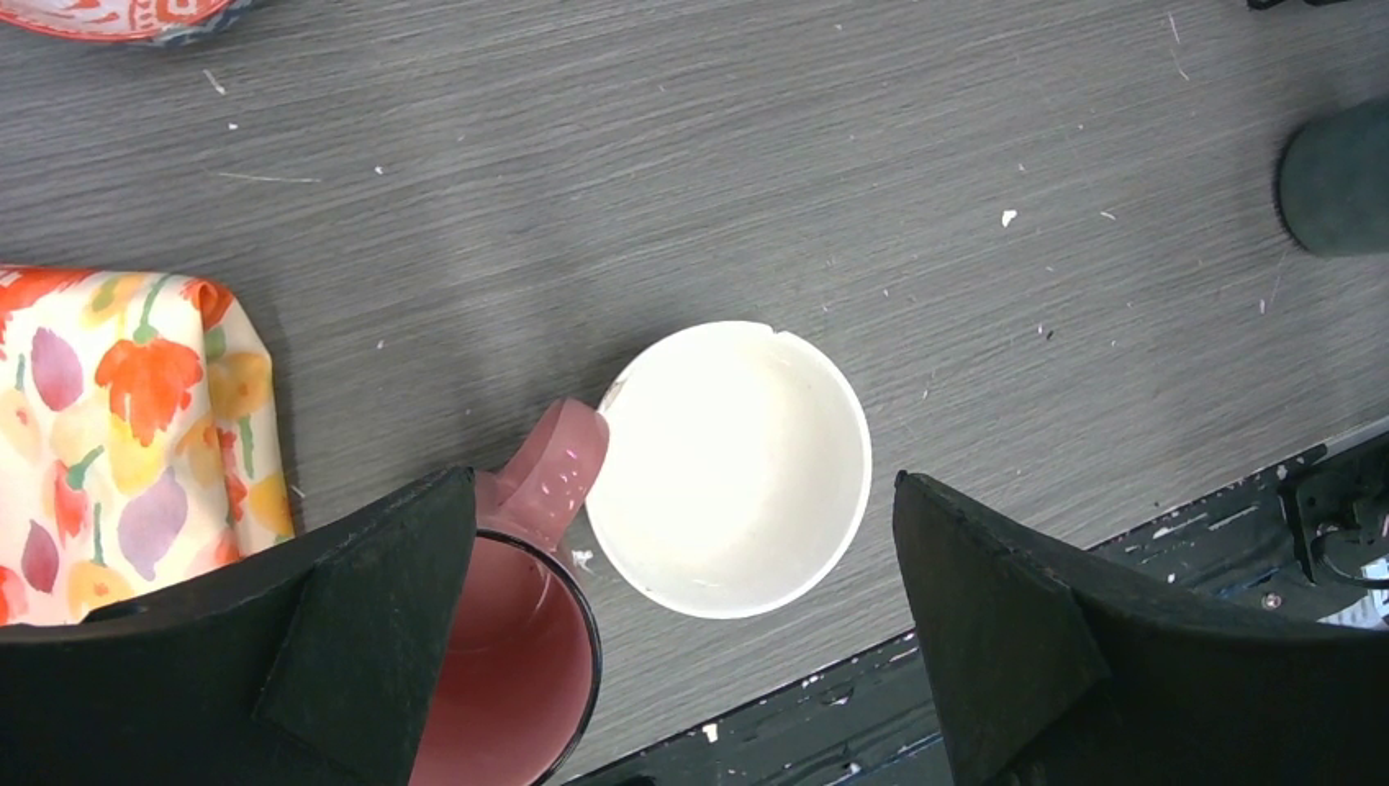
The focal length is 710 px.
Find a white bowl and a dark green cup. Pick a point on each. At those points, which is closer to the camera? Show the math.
White bowl: pixel (731, 467), depth: about 32.4 cm
Dark green cup: pixel (1339, 177), depth: about 38.1 cm
Comparison: 32.4 < 38.1
Closer to the camera: white bowl
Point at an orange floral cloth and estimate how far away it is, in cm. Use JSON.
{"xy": [115, 441], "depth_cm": 23.1}
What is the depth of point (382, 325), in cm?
29.6
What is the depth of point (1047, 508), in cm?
38.5
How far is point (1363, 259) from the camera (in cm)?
43.5
